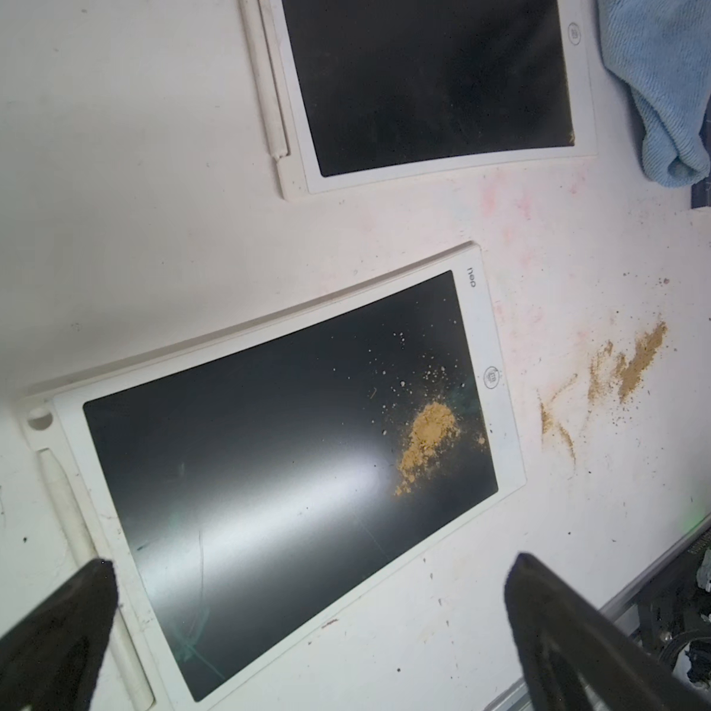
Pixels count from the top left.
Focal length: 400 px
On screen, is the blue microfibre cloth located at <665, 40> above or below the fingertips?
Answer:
Above.
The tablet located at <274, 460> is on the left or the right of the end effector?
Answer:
Left.
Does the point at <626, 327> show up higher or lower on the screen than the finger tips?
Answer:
Higher.
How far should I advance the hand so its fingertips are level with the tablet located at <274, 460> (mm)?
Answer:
About 94mm.
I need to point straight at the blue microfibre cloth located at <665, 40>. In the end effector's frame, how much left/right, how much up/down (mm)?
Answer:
250mm to the right, 144mm up.
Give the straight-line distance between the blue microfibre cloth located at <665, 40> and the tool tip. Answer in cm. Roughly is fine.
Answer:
About 40cm.
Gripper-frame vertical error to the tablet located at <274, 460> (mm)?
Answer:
49mm down.
